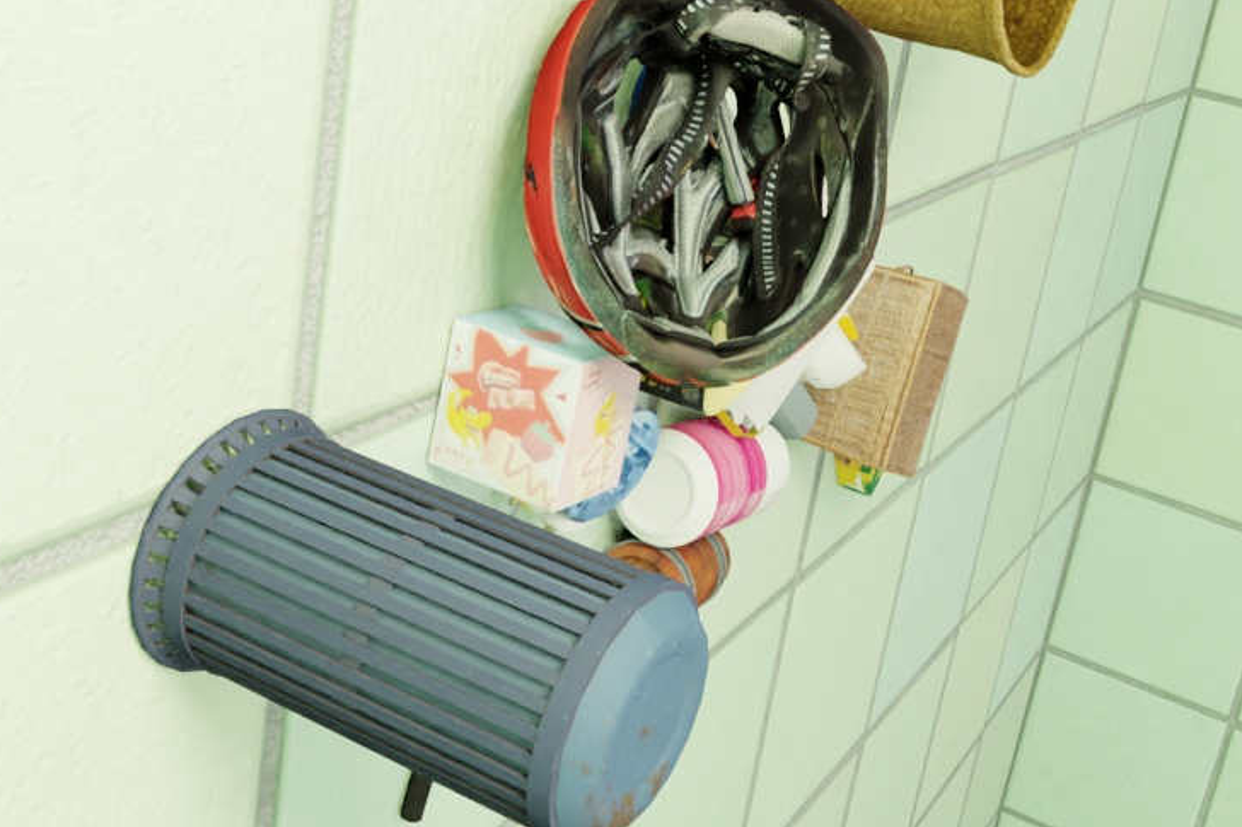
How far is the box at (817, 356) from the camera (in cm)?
120.5
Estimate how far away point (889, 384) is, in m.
1.433
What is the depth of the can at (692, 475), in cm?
121.9
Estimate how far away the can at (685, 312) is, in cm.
106.7
